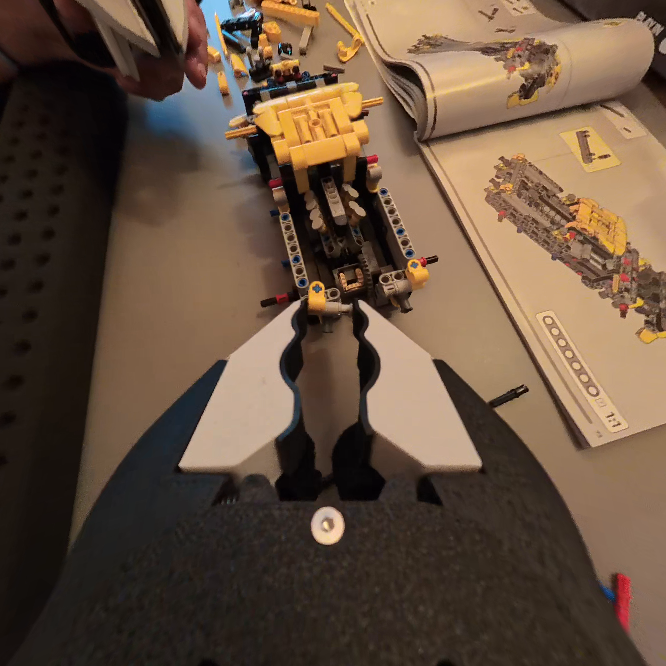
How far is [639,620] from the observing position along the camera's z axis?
135mm

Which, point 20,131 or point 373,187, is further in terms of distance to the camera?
point 20,131

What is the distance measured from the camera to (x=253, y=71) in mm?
283

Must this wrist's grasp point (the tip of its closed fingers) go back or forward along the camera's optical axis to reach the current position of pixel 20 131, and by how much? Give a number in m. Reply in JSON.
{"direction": "forward", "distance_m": 0.085}

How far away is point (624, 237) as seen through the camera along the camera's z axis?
0.682ft

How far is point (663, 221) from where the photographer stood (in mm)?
212

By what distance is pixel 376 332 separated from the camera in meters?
0.109

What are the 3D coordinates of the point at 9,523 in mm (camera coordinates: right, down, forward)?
(-162, 96, 140)

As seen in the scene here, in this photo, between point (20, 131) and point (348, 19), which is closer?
point (20, 131)

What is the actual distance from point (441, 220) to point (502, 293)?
0.074 meters

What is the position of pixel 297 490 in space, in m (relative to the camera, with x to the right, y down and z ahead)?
(-0.020, 0.089, 0.159)

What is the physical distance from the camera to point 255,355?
0.316 ft

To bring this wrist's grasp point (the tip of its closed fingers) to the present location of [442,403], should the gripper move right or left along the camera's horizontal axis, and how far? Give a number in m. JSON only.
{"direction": "right", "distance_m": 0.031}

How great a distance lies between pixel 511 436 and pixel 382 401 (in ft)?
0.107

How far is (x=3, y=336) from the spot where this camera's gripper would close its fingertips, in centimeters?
20.6

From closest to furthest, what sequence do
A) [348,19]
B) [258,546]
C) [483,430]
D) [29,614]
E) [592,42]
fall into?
[258,546] < [483,430] < [29,614] < [592,42] < [348,19]

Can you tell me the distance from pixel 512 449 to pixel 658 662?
0.586 feet

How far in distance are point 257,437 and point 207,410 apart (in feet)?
0.058

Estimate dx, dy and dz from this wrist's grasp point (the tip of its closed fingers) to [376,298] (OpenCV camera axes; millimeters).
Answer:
(30, -8, 32)

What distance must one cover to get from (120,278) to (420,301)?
0.730 feet

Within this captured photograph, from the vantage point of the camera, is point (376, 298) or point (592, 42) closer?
point (376, 298)

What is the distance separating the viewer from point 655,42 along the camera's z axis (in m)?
0.261

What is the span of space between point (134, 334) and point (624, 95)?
0.475 metres

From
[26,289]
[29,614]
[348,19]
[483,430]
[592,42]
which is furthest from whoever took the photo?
[348,19]

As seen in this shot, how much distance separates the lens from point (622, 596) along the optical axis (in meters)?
0.136

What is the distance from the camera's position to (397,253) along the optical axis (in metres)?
0.167

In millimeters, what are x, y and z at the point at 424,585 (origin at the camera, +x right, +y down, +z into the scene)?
(14, 39, 43)
